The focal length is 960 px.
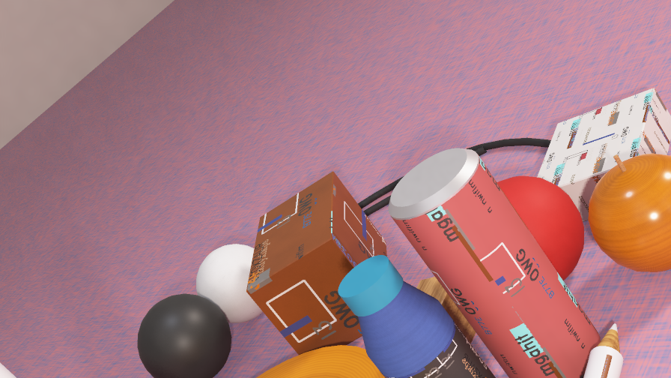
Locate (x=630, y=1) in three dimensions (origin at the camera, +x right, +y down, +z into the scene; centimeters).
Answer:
(27.2, -17.2, 88.2)

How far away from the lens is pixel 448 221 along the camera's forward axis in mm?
458

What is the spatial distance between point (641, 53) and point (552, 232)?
291 mm

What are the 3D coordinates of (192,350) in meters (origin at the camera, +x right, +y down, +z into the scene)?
(-0.109, 0.123, 0.734)

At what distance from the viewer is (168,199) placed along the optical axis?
1322 mm

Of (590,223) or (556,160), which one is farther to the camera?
(556,160)

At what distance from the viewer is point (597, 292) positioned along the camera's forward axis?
554 millimetres

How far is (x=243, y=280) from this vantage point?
78.2cm

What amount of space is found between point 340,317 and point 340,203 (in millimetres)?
92

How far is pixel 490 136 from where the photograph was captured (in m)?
0.83

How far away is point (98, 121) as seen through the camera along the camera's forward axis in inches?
91.98

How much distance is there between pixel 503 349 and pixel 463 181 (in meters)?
0.10

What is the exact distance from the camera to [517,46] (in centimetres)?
96.8

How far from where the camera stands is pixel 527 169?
733 mm

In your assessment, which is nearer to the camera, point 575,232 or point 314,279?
point 575,232

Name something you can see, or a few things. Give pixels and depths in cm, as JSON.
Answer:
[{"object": "ball", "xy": [228, 282], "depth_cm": 78.0}, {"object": "can", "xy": [493, 267], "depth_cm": 46.9}, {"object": "box", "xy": [311, 264], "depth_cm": 65.7}, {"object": "bottle", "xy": [407, 326], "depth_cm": 46.2}]

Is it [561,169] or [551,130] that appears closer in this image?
[561,169]

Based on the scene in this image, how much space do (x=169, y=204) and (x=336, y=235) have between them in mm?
670
